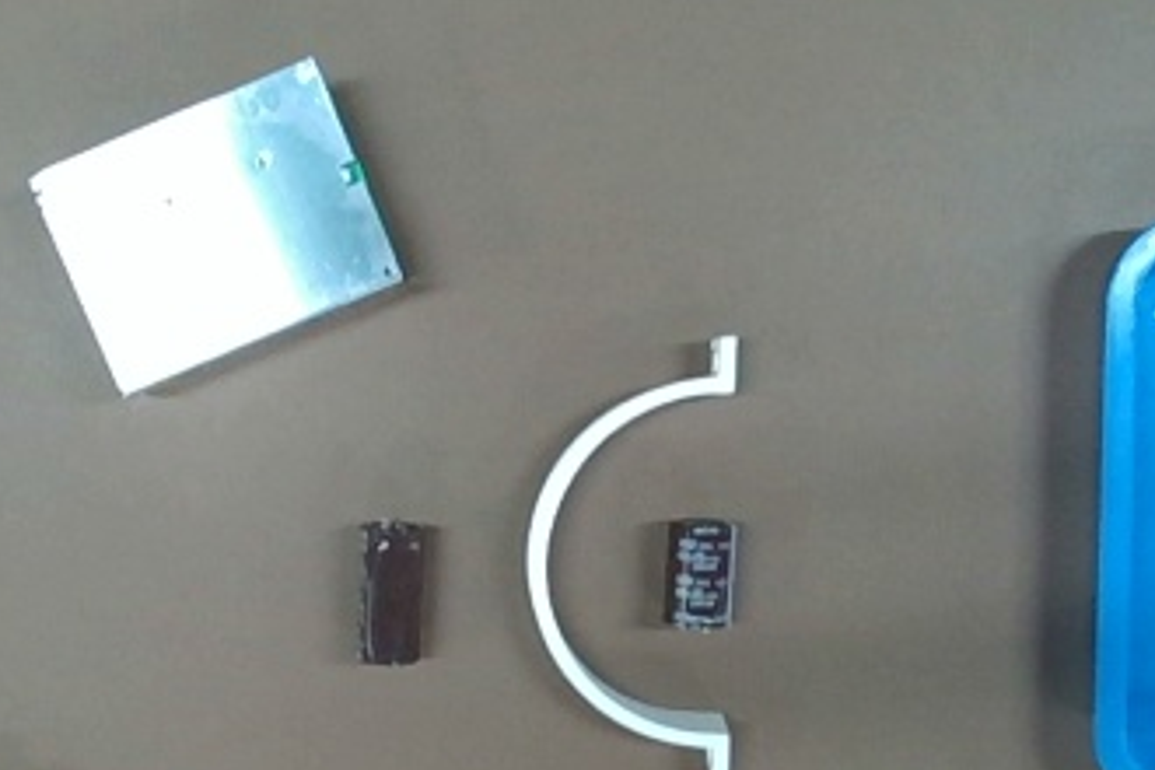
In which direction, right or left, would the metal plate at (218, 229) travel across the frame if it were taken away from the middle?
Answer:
left
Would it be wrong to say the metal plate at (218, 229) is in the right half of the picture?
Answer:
yes
